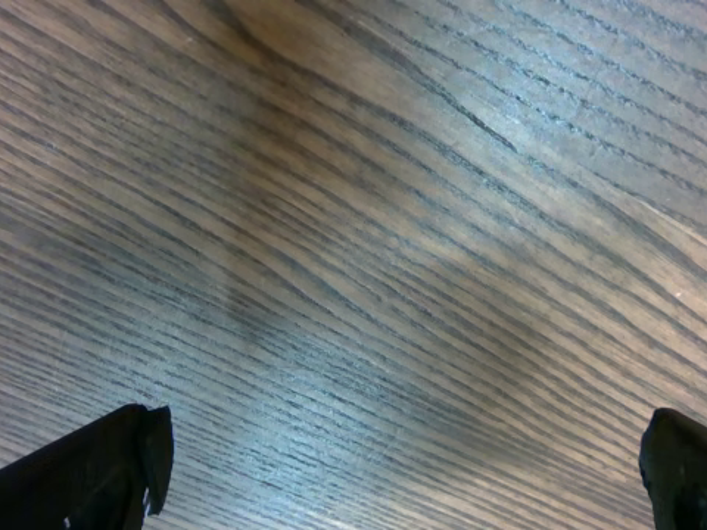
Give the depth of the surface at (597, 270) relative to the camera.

about 121 mm

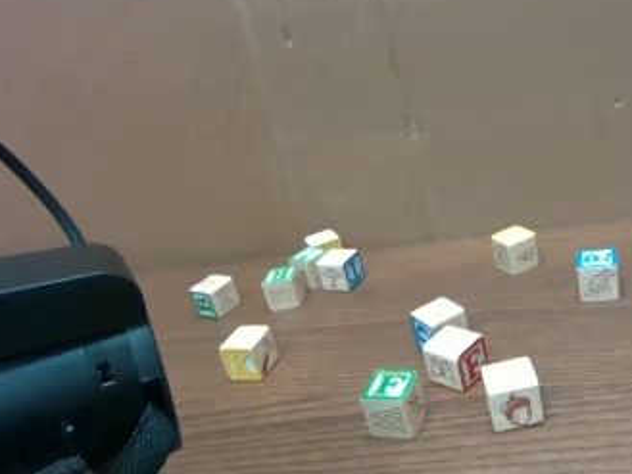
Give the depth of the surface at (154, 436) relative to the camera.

about 200 mm

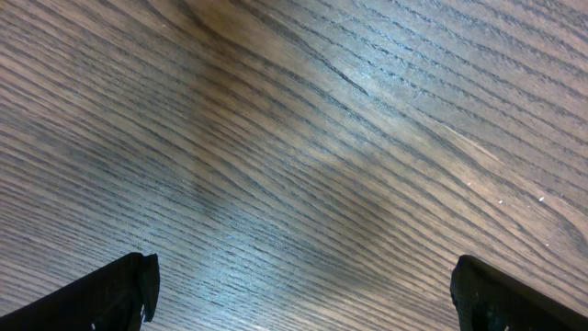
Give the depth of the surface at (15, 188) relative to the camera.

about 116 mm

